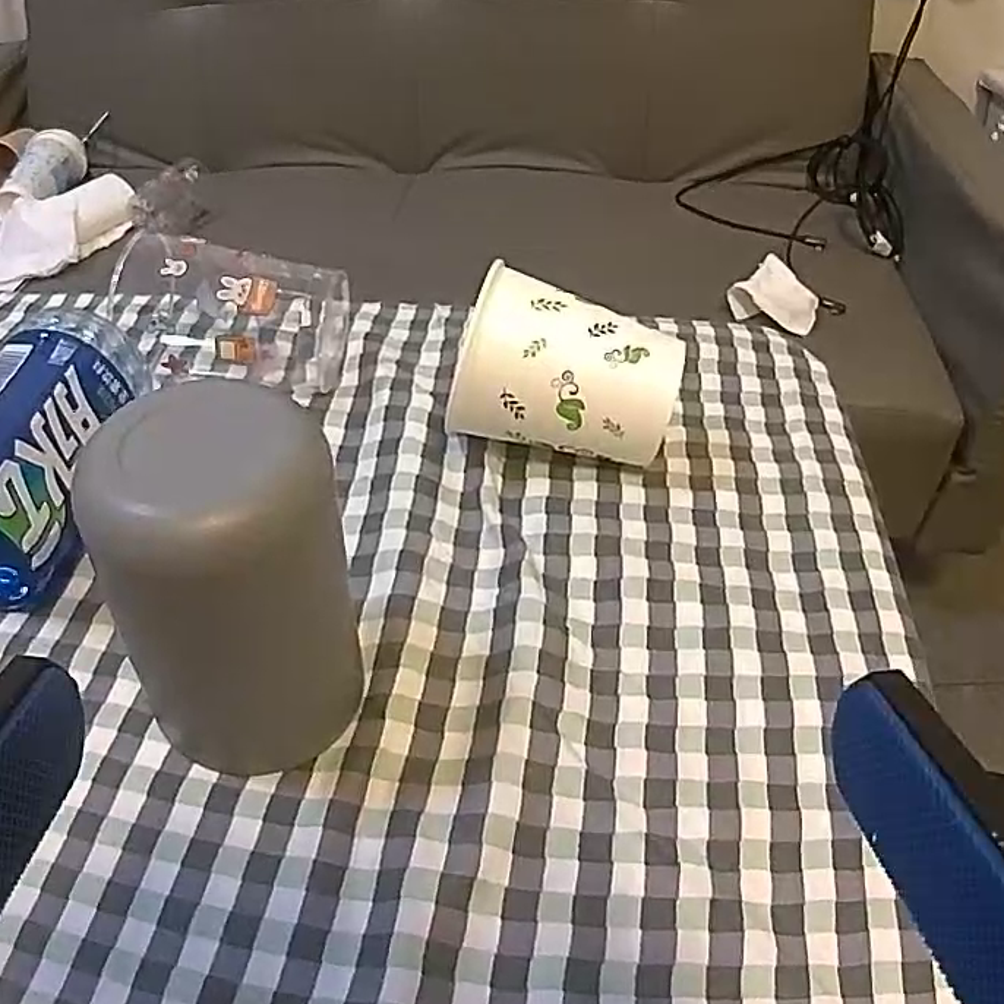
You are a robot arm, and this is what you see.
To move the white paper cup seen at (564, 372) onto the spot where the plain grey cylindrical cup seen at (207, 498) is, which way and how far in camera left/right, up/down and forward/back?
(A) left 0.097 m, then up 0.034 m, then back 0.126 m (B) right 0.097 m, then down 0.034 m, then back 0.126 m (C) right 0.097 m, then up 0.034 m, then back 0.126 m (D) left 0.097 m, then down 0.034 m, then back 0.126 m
(D)
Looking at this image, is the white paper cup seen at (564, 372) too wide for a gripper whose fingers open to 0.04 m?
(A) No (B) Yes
(B)
